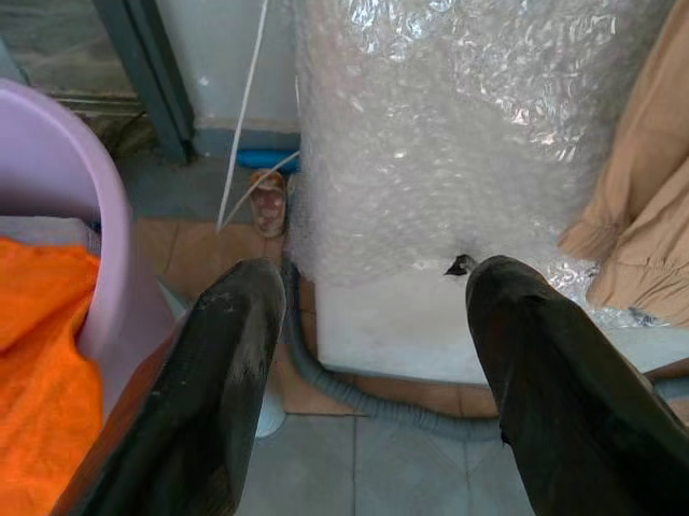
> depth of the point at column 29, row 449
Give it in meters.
About 0.172 m.
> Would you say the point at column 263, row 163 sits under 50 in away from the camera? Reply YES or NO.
YES.
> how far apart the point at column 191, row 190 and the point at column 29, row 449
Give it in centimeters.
About 84.2 cm.
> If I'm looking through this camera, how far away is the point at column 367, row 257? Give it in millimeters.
About 322 mm.
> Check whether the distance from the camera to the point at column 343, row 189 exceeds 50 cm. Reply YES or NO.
NO.
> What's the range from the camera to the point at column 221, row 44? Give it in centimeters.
About 80.8 cm.
